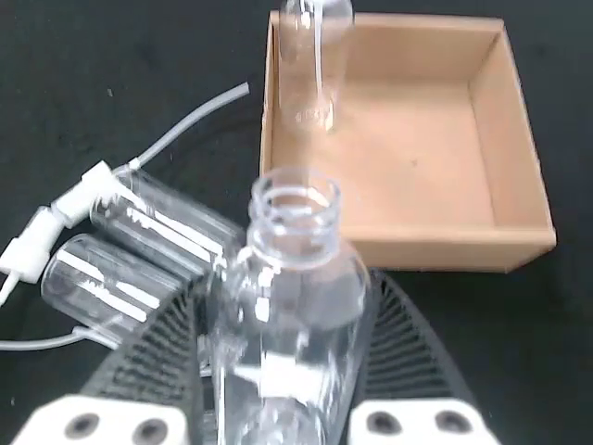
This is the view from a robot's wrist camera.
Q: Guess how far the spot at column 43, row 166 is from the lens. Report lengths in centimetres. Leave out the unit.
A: 28.5
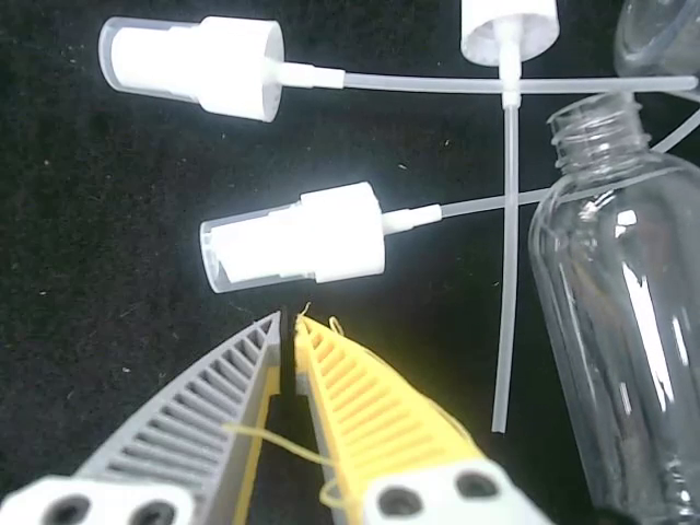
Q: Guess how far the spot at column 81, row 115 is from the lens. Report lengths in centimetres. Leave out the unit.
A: 13.2
